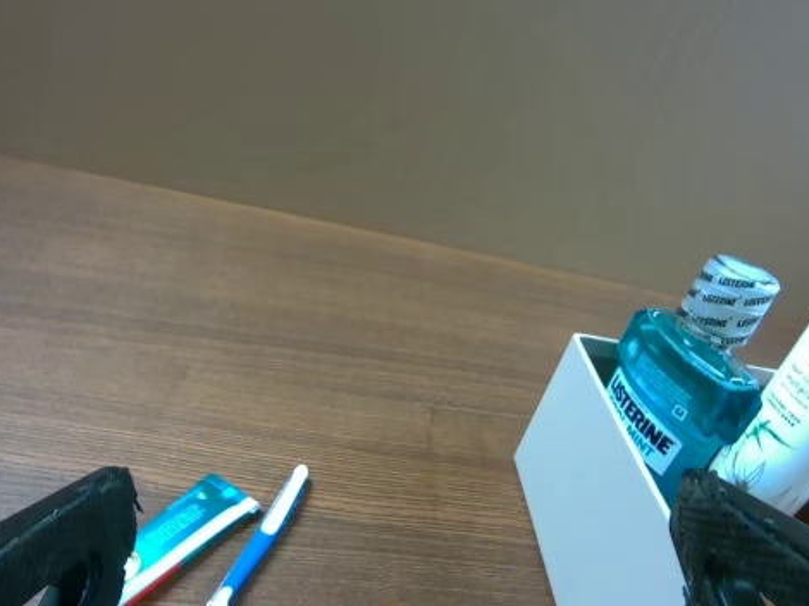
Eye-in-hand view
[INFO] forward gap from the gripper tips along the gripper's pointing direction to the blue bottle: 13.9 centimeters
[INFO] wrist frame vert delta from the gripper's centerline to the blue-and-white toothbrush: 14.3 centimeters down
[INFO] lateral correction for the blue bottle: right
